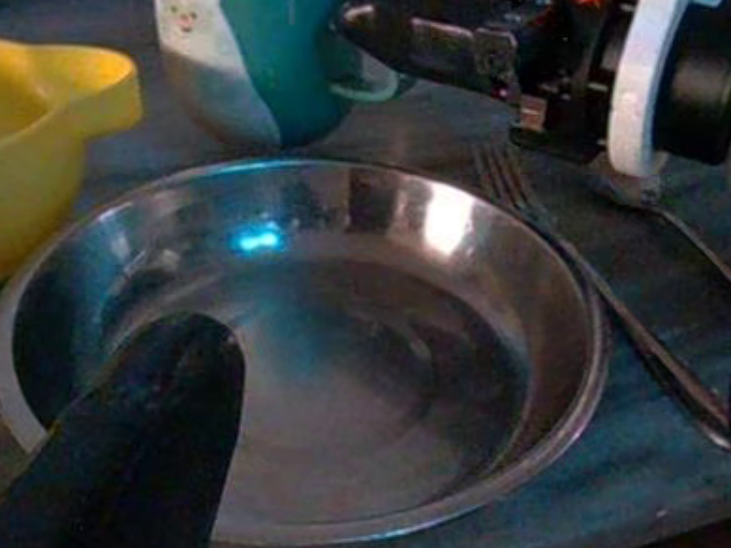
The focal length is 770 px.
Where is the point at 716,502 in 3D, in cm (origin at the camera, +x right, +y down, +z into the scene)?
(9.4, 6.1, 19.4)

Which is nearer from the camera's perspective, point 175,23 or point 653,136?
point 653,136

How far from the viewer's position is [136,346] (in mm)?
88

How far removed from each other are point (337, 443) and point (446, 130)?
0.193m

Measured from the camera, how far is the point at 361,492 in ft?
0.619

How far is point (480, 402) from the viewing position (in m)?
0.215

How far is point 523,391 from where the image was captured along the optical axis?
214mm

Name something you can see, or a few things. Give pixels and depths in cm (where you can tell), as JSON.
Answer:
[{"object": "plate", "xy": [299, 344], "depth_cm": 23.3}, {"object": "fork", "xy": [581, 261]}]

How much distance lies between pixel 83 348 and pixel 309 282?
7.1 centimetres

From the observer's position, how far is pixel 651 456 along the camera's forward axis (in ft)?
0.661

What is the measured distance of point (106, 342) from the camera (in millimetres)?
225

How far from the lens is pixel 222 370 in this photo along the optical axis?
93 millimetres

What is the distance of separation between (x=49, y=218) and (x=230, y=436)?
17.1 cm

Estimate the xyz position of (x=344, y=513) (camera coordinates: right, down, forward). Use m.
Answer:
(-0.005, 0.058, 0.183)

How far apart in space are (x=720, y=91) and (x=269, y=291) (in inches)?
5.69

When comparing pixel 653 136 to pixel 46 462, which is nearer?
pixel 46 462

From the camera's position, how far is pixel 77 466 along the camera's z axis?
0.222ft

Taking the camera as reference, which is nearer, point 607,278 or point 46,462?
point 46,462
